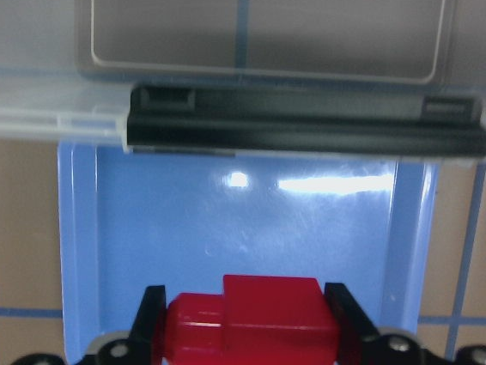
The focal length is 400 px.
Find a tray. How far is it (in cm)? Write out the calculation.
Location: (237, 219)
Edge pixels: (60, 252), (423, 273)
Apparent size = √((423 - 60)² + (273 - 252)²) = 364 px
Physical size ≈ 33.9 cm
Distance from the camera = focal length × physical size / apparent size = 400 × 33.9 / 364 = 37.3 cm
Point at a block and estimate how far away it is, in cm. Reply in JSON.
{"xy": [250, 321], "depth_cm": 13.2}
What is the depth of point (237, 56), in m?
0.35
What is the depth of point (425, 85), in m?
0.36
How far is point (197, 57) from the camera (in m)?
0.35
